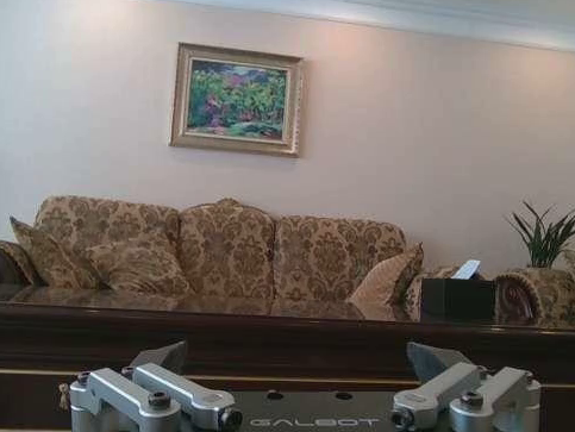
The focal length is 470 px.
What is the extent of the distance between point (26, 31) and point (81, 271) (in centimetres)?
172.1

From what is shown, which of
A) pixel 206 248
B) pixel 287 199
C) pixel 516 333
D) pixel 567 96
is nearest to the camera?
pixel 516 333

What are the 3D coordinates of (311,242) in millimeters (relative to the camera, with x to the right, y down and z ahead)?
(133, 150, 2637)

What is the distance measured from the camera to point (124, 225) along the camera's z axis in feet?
8.198

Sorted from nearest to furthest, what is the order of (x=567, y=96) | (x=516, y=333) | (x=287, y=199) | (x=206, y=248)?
(x=516, y=333) < (x=206, y=248) < (x=287, y=199) < (x=567, y=96)

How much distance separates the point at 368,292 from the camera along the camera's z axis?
2.287m

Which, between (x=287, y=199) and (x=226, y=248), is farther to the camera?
(x=287, y=199)

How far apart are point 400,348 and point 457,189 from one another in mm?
2623

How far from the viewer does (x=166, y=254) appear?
2.411 meters

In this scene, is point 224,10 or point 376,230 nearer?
point 376,230

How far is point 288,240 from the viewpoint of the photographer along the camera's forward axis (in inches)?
104.02

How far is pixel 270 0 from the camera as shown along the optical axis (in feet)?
10.372

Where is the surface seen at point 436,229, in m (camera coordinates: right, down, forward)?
(0.989, 0.090, 3.132)

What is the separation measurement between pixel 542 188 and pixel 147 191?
2.681 m

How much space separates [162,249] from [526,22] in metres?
3.011

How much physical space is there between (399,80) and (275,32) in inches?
35.07

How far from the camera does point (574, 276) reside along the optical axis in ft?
5.888

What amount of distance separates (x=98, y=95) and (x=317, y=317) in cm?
260.9

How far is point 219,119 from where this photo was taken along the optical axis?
298.9 cm

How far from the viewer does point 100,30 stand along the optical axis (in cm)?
295.1

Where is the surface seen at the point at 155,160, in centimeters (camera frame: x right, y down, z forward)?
(-82.0, -34.5, 289.6)

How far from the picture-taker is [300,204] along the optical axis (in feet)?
9.871

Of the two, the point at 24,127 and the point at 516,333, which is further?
the point at 24,127
